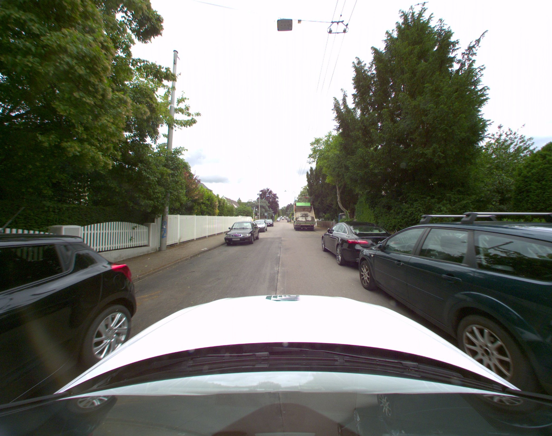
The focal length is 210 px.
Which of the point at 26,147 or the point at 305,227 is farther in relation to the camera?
the point at 305,227

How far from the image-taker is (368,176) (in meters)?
10.8

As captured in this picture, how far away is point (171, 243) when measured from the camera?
10721 mm

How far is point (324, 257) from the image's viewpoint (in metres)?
8.14

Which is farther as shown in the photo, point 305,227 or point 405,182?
point 305,227

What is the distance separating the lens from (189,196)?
1265cm

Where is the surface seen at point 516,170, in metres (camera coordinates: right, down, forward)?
(9.09, -1.77, 7.94)

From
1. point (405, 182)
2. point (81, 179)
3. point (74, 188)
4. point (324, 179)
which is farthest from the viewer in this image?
point (324, 179)

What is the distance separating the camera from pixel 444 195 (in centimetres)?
925

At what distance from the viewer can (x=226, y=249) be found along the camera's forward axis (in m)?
10.9

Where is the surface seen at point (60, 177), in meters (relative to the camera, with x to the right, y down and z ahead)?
(-6.03, -1.08, 5.68)

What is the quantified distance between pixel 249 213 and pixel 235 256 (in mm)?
30272

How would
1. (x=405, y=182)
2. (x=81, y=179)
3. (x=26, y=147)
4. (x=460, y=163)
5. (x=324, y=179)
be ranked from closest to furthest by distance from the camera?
(x=26, y=147) < (x=81, y=179) < (x=460, y=163) < (x=405, y=182) < (x=324, y=179)

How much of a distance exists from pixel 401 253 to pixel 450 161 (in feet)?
25.6

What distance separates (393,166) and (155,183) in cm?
1114

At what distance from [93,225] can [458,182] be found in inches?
556

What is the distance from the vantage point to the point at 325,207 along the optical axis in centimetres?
2833

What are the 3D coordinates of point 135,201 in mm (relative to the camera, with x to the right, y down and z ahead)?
(-5952, -621, 8515)

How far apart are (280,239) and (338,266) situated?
8413 millimetres

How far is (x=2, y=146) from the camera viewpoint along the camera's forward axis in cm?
498

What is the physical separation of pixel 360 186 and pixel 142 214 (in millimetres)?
11891

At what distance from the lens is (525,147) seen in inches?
374
